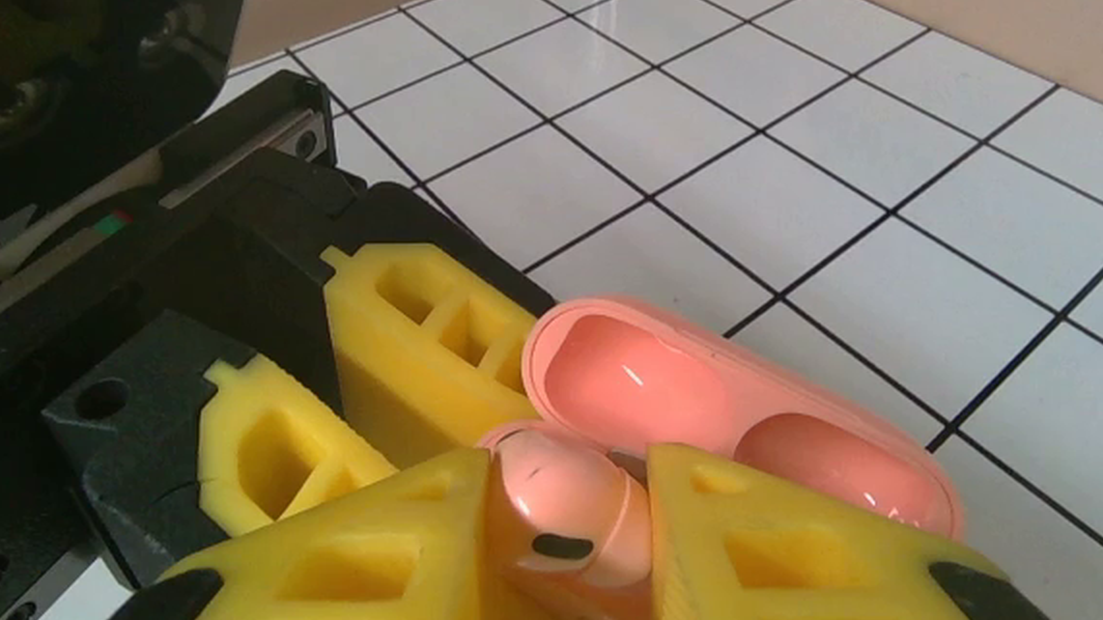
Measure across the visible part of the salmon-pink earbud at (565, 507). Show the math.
Actual span ≈ 1.5 cm
Edge pixels: (565, 433), (565, 570)
Span in pixels = 570 - 433 = 137 px
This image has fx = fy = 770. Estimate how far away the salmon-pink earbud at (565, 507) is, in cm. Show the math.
Distance = focal length × actual span / span in pixels = 770 × 1.5 / 137 = 8.4 cm
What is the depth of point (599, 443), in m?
0.104
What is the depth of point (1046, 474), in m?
0.325
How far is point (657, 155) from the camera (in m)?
0.490
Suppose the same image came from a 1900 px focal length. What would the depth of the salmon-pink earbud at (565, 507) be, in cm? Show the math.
Distance = focal length × actual span / span in pixels = 1900 × 1.5 / 137 = 20.8 cm
